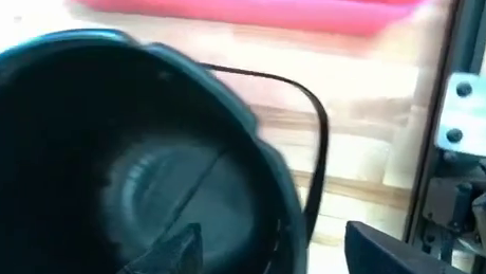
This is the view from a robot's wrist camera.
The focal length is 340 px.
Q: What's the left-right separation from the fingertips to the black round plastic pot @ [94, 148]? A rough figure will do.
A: 11 cm left.
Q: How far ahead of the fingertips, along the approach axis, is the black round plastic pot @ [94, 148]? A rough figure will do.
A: ~13 cm.
